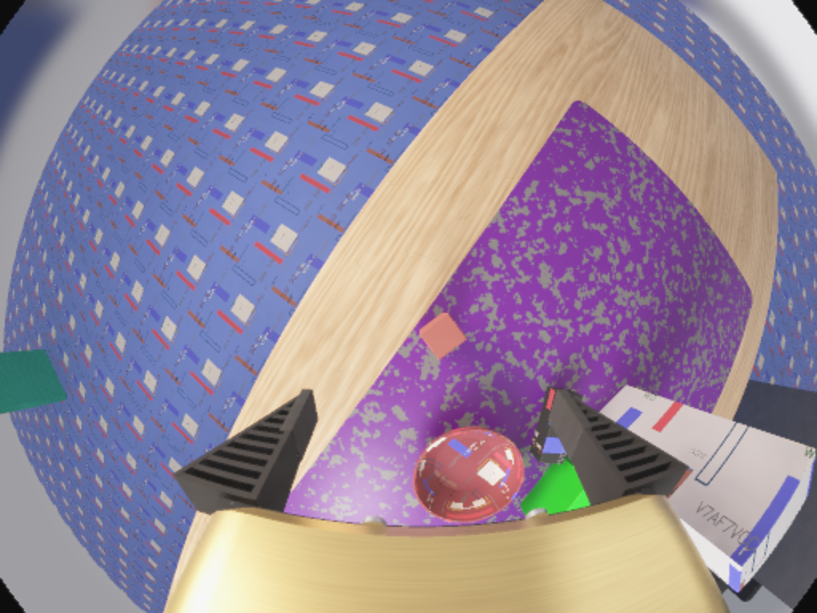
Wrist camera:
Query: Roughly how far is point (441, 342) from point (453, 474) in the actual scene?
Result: 0.130 m
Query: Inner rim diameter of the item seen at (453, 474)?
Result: 0.083 m
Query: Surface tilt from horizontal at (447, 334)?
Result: 0 degrees
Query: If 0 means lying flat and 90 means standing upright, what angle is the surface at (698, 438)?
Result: 90 degrees
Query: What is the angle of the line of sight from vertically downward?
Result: 3 degrees
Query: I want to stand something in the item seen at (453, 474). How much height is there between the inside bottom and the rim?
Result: 0.025 m
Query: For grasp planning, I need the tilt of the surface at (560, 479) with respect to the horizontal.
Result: 90 degrees
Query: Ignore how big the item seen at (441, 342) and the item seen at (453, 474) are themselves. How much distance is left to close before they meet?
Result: 0.059 m
